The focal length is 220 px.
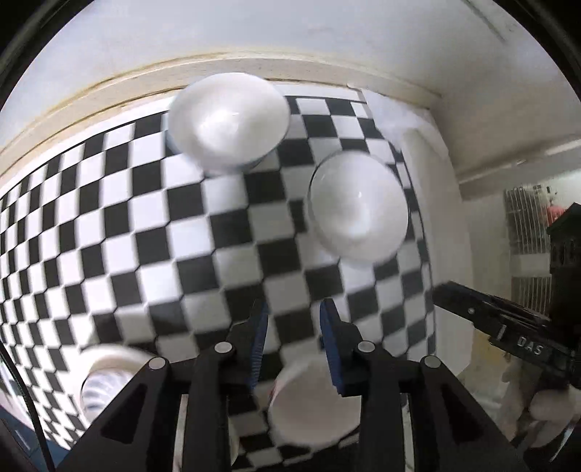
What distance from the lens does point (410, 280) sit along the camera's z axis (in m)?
0.28

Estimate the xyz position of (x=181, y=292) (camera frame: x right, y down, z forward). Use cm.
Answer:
(-11.5, 4.8, 20.5)

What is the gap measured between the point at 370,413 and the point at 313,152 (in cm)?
26.6

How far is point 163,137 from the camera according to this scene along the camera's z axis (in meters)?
0.21

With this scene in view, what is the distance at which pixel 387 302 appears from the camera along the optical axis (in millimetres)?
265

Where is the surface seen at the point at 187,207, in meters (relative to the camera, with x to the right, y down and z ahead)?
(-0.111, -0.042, 0.214)

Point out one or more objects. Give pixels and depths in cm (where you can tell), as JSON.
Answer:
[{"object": "checkered counter", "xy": [153, 232], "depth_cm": 20.2}, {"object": "white bowl", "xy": [357, 207], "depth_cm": 24.5}, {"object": "white plate", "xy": [312, 410]}]

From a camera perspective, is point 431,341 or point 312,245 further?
point 431,341

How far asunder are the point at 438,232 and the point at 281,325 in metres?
0.28

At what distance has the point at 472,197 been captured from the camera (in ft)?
1.25

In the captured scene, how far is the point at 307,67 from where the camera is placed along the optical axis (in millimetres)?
236

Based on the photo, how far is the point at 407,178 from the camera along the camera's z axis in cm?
29.4

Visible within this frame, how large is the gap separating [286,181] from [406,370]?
0.724 feet

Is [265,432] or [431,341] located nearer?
[265,432]

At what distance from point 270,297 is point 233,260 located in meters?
0.05

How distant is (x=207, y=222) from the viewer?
219mm

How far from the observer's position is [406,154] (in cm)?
29.9

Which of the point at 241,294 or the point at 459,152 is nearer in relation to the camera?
the point at 241,294
